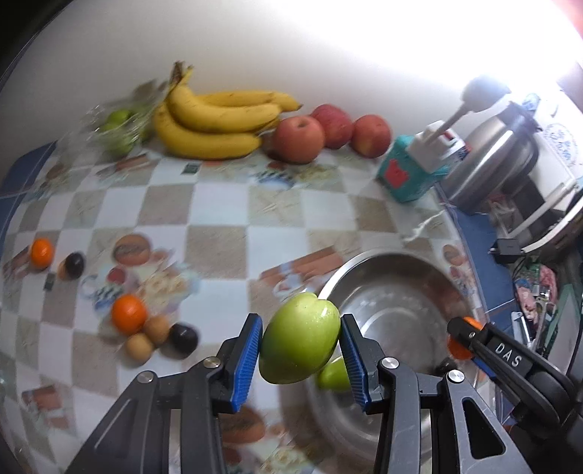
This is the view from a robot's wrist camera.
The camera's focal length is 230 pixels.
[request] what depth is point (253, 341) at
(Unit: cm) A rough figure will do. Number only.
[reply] 9
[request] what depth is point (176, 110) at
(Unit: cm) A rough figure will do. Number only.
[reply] 25
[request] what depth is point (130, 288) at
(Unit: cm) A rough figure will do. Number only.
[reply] 18
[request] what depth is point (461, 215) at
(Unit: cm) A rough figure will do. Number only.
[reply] 37
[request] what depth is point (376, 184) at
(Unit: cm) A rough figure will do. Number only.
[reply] 34
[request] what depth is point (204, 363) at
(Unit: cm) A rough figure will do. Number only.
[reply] 7
